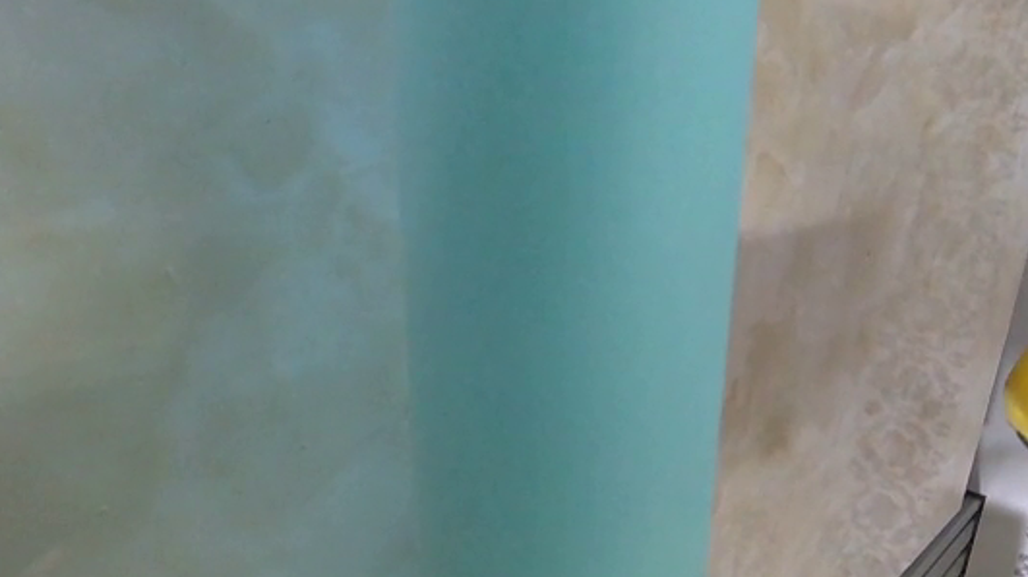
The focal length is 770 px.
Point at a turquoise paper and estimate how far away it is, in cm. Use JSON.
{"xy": [577, 28], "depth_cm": 4.2}
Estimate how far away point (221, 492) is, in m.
0.112
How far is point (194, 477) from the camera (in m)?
0.108
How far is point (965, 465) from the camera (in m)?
0.517
